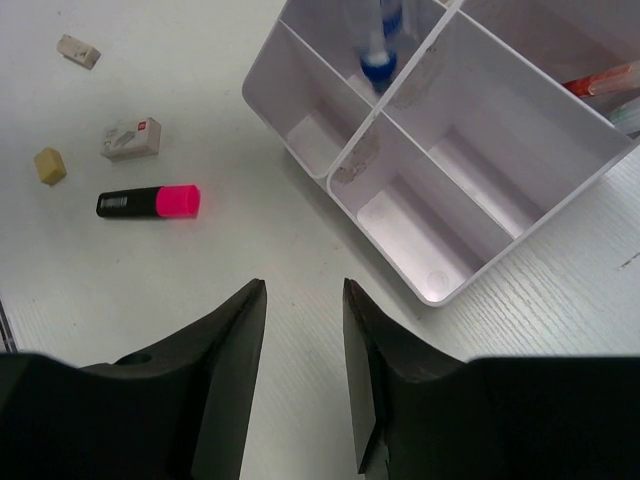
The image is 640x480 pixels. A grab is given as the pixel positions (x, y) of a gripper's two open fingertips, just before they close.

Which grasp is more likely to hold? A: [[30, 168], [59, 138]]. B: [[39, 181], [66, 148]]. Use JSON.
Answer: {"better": "B", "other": "slips"}

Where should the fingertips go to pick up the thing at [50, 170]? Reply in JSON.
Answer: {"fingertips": [[47, 140], [59, 195]]}

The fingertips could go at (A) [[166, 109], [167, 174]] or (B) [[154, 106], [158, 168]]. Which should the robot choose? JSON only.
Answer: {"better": "B", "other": "misses"}

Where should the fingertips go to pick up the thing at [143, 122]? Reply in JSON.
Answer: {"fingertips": [[131, 167], [137, 117]]}

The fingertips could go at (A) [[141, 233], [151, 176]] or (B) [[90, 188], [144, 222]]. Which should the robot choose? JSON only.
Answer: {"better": "A", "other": "finger_hits_object"}

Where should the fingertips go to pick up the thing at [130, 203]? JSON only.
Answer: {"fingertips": [[143, 229], [152, 179]]}

